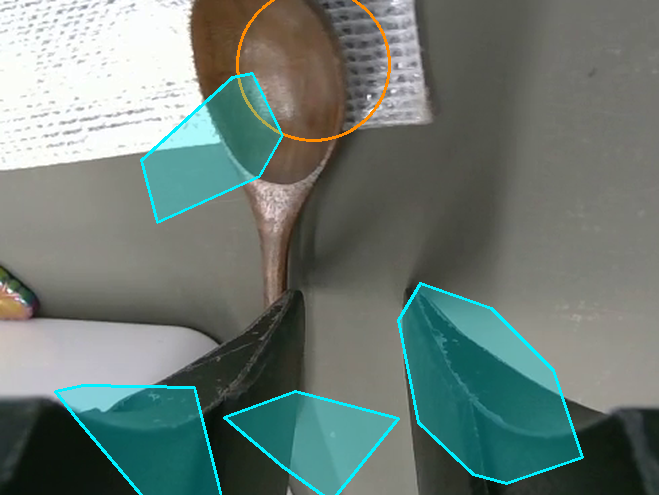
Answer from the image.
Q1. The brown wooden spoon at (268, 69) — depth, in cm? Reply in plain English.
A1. That's 10.6 centimeters.

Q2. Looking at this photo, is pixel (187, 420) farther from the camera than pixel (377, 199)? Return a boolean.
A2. False

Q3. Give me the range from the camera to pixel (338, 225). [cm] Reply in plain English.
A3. 13.9 centimeters, roughly.

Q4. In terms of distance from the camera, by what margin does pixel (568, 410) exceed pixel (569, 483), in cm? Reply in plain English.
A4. Depth difference is 2.7 centimeters.

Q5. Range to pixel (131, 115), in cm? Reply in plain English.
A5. 13.4 centimeters, roughly.

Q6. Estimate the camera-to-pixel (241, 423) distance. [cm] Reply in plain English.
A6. Pixel (241, 423) sits about 7.1 centimeters away.

